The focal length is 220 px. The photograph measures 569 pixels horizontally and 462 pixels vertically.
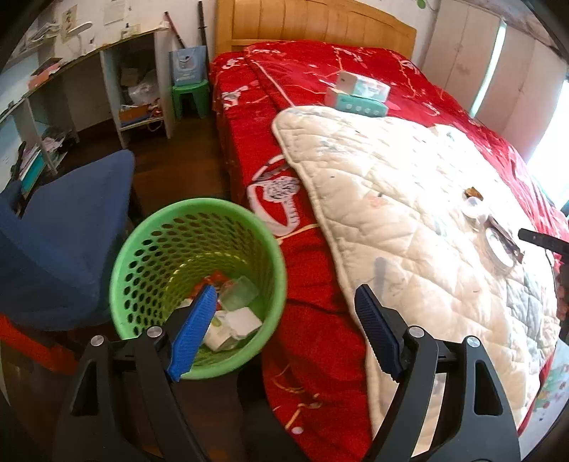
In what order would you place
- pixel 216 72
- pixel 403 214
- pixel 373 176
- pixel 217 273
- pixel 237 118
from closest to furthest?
pixel 403 214 → pixel 373 176 → pixel 217 273 → pixel 237 118 → pixel 216 72

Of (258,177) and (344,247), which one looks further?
(258,177)

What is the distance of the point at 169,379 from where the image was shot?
5.2 cm

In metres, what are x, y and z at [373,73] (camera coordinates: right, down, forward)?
(0.558, -0.999, 1.054)

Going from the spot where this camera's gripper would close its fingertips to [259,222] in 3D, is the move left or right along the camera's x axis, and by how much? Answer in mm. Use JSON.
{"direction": "left", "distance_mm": 38}

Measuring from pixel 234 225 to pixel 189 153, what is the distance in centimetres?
102.6

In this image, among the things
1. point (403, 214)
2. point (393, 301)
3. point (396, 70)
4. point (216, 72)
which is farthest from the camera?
point (396, 70)

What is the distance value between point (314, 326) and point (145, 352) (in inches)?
8.34

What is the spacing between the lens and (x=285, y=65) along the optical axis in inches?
28.76

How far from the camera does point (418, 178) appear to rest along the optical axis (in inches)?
12.32

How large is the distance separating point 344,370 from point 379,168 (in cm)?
27.5

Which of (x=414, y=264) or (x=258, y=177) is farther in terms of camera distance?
(x=258, y=177)

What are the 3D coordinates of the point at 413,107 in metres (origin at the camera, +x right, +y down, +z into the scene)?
(0.523, -0.502, 0.687)

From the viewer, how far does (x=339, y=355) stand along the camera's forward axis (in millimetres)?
205

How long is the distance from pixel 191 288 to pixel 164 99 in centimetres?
122.7

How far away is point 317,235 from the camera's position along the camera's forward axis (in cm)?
29.0

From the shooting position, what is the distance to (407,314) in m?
0.176

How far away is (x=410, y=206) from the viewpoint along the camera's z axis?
0.253 meters

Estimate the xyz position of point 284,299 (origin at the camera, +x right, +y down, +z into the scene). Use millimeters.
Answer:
(-2, 85, 257)

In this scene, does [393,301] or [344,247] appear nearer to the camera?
[393,301]

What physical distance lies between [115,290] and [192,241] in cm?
18.1

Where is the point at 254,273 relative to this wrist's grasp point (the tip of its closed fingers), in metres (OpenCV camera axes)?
(-0.065, 0.057, 0.319)

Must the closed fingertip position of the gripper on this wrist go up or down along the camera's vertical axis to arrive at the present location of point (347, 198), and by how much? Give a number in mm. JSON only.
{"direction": "up", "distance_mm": 74}

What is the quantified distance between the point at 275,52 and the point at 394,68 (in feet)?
2.939

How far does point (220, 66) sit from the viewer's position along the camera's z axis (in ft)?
3.076

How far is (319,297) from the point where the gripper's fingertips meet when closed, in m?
0.136

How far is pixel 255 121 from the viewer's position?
518 millimetres
